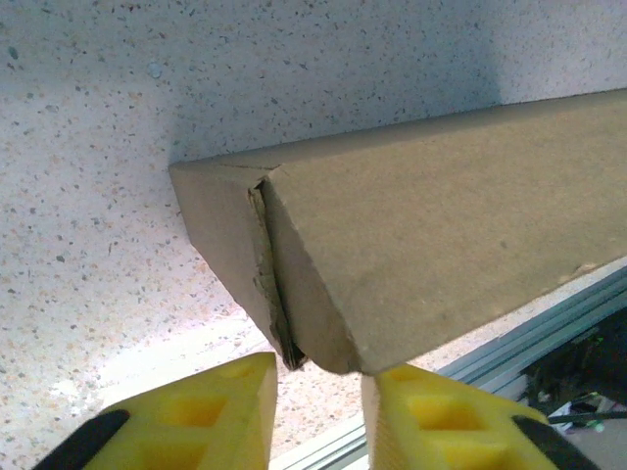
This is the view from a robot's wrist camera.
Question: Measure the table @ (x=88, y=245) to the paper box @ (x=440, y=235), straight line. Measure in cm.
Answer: 20.1 cm

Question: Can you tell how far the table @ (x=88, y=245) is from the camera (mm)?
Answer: 213 mm

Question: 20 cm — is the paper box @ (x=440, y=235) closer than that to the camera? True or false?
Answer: True

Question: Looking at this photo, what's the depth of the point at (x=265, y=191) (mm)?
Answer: 86 mm

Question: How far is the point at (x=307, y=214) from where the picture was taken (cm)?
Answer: 8.0 cm

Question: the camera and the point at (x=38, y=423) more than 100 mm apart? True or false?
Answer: True

